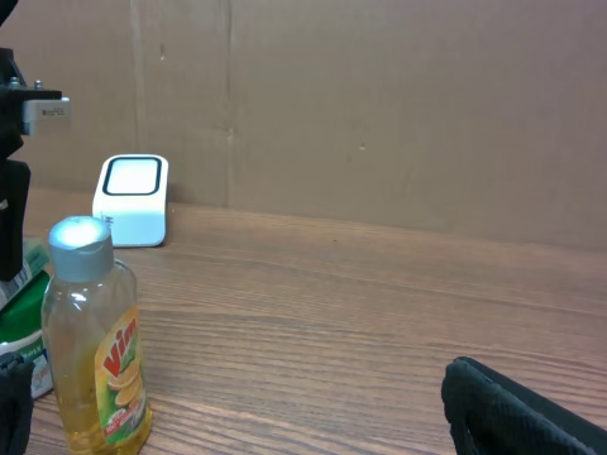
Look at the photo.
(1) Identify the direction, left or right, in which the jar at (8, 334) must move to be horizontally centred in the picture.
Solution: right
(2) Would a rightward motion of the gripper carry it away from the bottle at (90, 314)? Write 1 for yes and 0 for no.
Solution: 1
